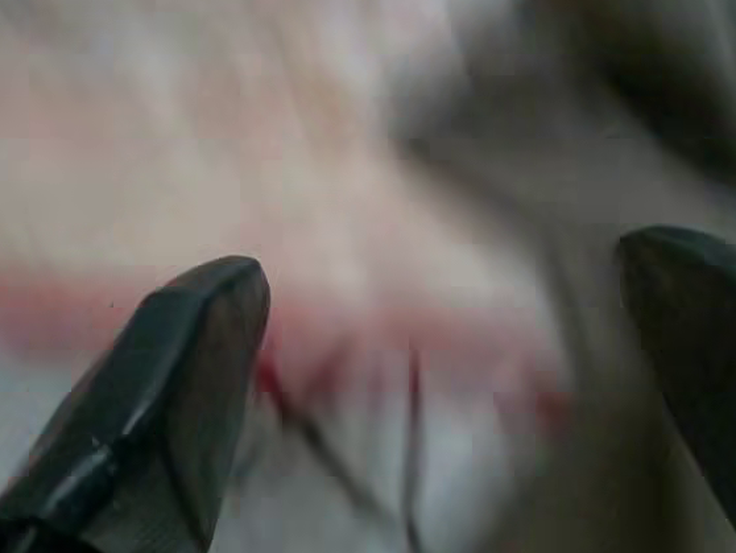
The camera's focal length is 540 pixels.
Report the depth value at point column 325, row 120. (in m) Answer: ~0.216 meters
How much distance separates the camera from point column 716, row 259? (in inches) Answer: ~3.0 inches
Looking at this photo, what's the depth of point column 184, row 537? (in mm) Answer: ~64 millimeters
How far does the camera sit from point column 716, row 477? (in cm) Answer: ~7.5 centimeters
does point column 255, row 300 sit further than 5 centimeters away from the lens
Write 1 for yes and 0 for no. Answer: 1
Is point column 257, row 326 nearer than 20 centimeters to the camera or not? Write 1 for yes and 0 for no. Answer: 1
